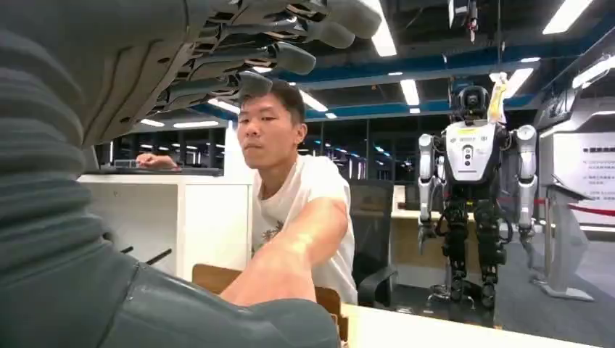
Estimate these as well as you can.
- the spot at (497, 180) observed depth: 1908 mm.
- the spot at (247, 222) observed depth: 689 mm.
- the spot at (210, 284) observed depth: 369 mm.
